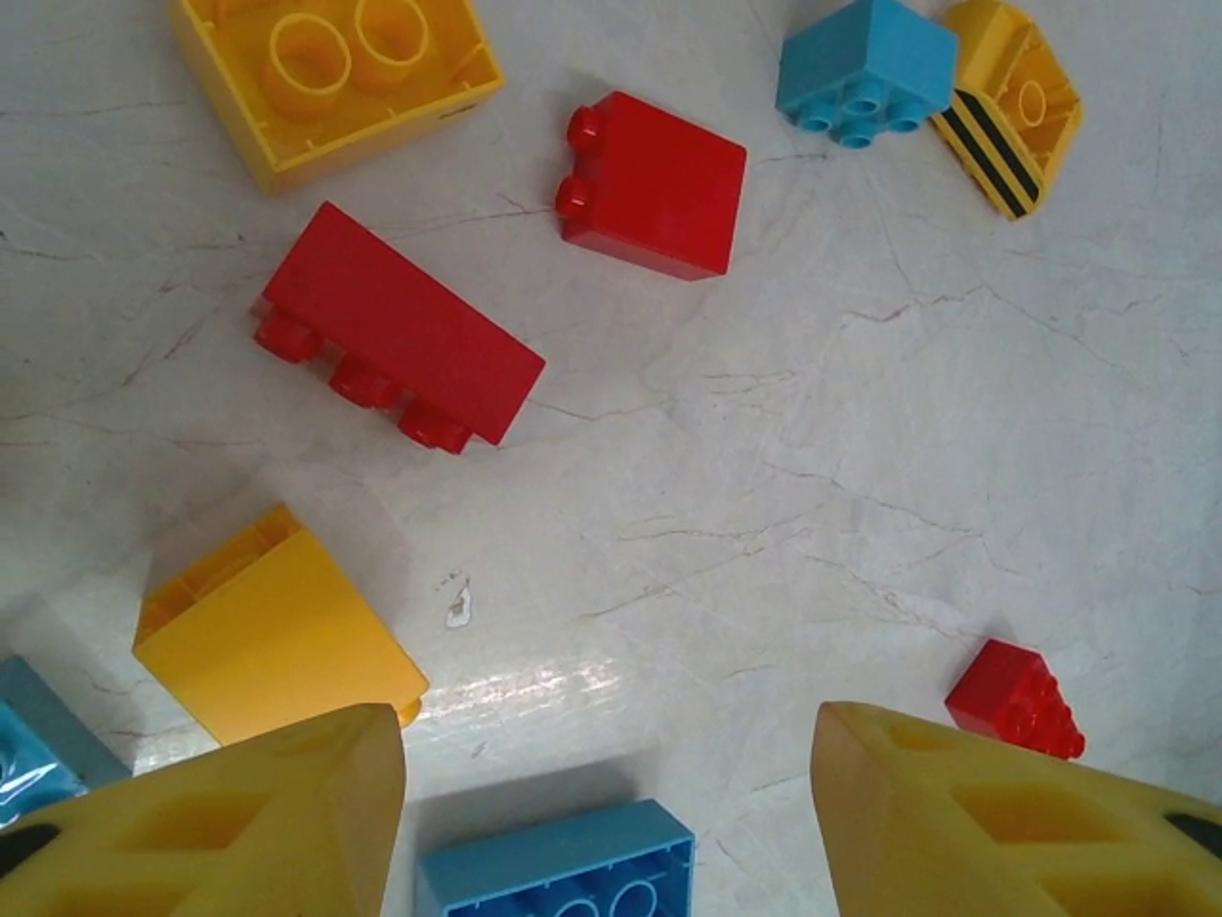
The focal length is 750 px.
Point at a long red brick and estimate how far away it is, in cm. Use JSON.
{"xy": [398, 325], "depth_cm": 12.9}
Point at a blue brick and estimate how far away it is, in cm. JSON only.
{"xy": [556, 866], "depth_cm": 16.7}
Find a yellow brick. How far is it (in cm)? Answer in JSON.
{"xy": [277, 633], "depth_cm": 12.4}
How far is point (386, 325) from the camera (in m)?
0.129
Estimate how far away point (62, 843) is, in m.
0.060
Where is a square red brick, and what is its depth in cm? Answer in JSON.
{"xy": [653, 186], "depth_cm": 17.0}
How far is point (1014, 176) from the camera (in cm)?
23.2
